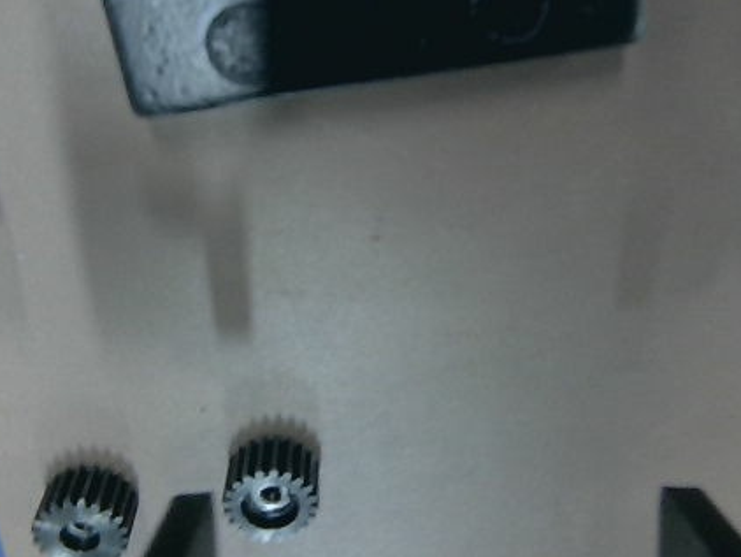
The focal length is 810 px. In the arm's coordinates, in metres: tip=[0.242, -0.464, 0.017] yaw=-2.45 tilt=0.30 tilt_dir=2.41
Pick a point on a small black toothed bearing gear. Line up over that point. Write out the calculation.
Small black toothed bearing gear: at (269, 498)
Going straight down, the gripper lands at: (417, 421)
Offset right in the image ≈ -0.035 m
Offset up in the image ≈ -0.015 m
Image right, in the arm's axes = (cos(yaw), sin(yaw)) = (cos(-2.45), sin(-2.45)) = (-0.770, -0.638)
Image up, in the arm's axes = (-sin(yaw), cos(yaw)) = (0.638, -0.770)
Move = offset right * image right + offset up * image up = -0.035 * (-0.770, -0.638) + (-0.015) * (0.638, -0.770) = (0.017, 0.034) m
New position = tip + move = (0.242, -0.464) + (0.017, 0.034) = (0.259, -0.430) m
Distance to move = sqrt(0.017^2 + 0.034^2) = 0.038 m
Already lined up (within 0.02 m)? 0.038 >= 0.02, so no
